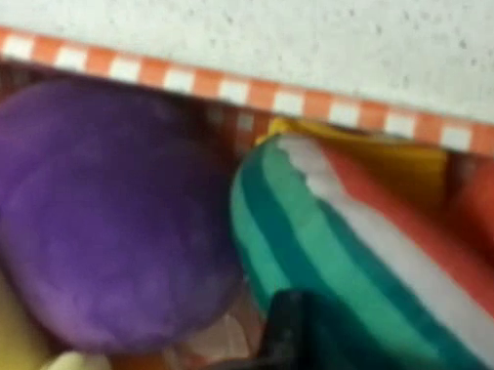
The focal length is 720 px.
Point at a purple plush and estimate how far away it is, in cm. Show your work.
Location: (94, 177)
Endpoints: (16, 93), (201, 328)
Size in the image = √((201 − 16)² + (328 − 93)²) = 299 px
Actual size ≈ 7.8 cm
Depth = focal length × actual size / size in the image = 720 × 7.8 / 299 = 18.8 cm
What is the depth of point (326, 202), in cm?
16.2
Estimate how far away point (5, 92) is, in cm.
21.8
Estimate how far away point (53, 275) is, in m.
0.17
